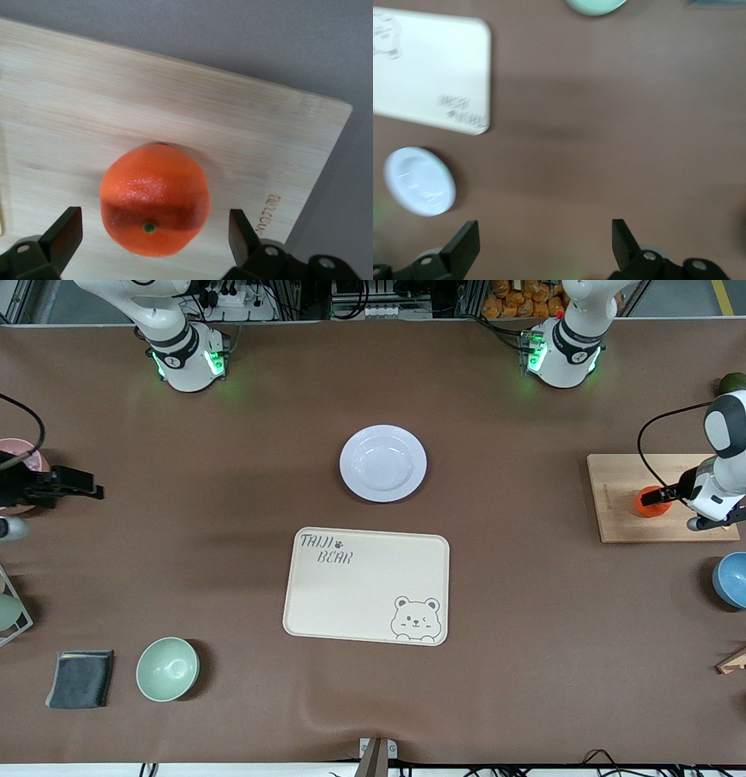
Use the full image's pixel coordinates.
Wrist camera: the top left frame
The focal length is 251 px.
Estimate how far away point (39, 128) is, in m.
0.191
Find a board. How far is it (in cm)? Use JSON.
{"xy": [157, 93], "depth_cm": 17.9}
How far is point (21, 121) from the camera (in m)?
0.190
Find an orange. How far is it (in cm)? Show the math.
Location: (155, 199)
Edges: (114, 240), (193, 161)
Span in pixels = sqrt((193 - 114)**2 + (240 - 161)**2) = 112 px
Actual span ~ 7.3 cm
Distance = focal length * actual span / span in pixels = 251 * 7.3 / 112 = 16.4 cm
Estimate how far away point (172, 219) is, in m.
0.152
